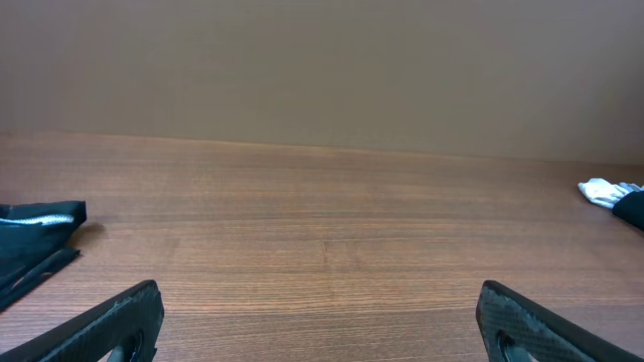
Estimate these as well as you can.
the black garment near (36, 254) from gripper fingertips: 0.328 m
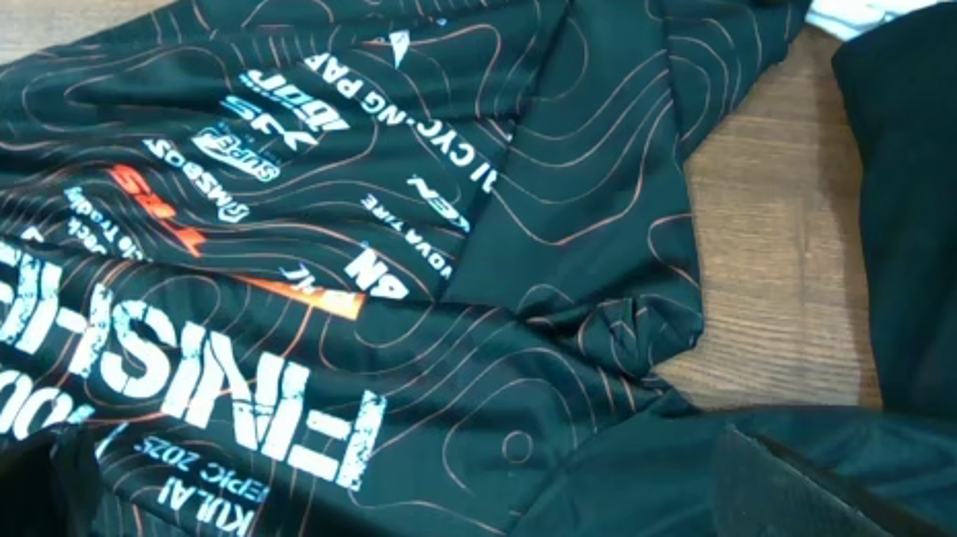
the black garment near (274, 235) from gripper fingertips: 0.278 m
